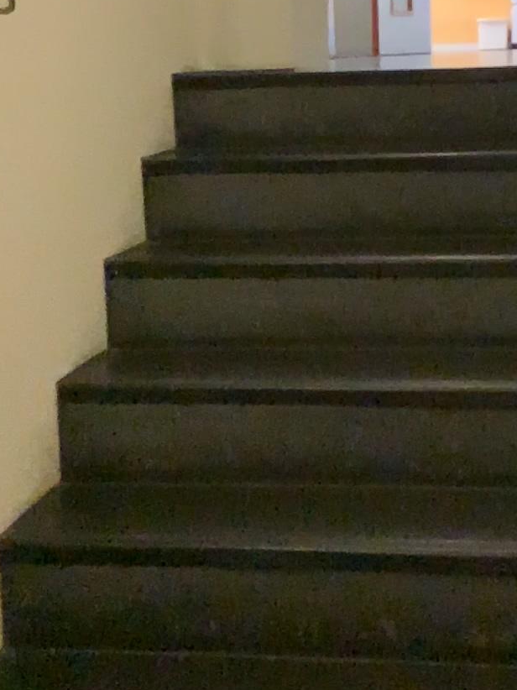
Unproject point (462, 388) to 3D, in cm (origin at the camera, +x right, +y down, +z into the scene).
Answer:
(34, 7, 226)

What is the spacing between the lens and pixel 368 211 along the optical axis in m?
2.58

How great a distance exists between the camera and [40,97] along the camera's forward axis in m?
2.18

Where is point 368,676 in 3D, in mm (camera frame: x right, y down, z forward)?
(155, 464, 1925)

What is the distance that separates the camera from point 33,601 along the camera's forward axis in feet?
6.76

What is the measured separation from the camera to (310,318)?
7.96 ft

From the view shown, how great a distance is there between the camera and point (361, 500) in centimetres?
215

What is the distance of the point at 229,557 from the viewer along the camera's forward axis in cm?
202

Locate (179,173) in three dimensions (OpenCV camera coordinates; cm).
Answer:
(-17, -36, 278)

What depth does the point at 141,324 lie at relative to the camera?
2.47 meters

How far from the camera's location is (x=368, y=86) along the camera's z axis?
2869 mm

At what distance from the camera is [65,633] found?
6.74 feet

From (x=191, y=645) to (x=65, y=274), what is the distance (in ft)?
2.24
